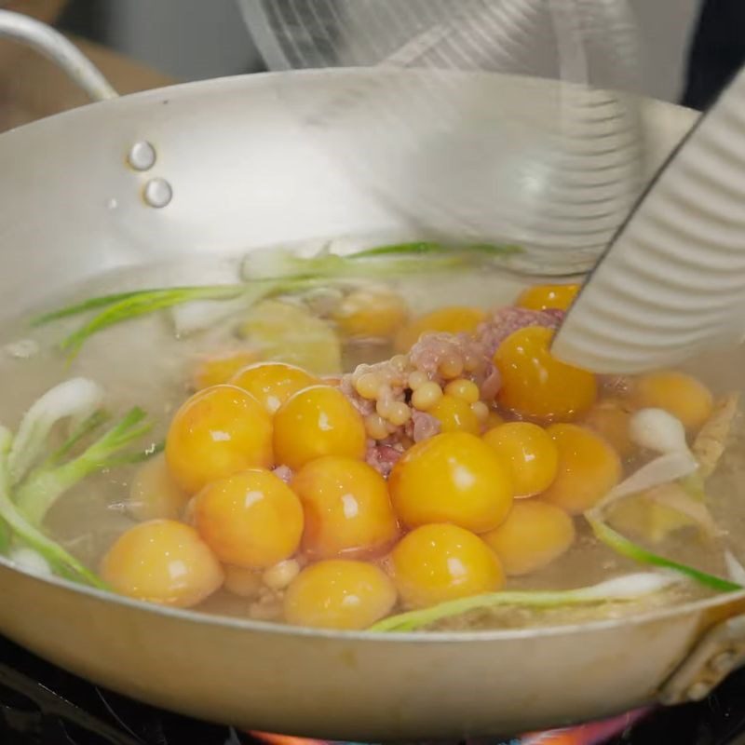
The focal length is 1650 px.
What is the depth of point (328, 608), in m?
0.369
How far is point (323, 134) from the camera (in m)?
0.539
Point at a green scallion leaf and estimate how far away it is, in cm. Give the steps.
Pixel: (145, 308)
Edge pixels: (61, 342), (244, 286)
Span in the image = sqrt((244 - 61)**2 + (342 - 286)**2) = 191 px
Physical span ~ 5.8 cm
Distance from the camera = focal length * physical span / span in the image = 1650 * 5.8 / 191 = 50.1 cm
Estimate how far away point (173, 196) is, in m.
0.528
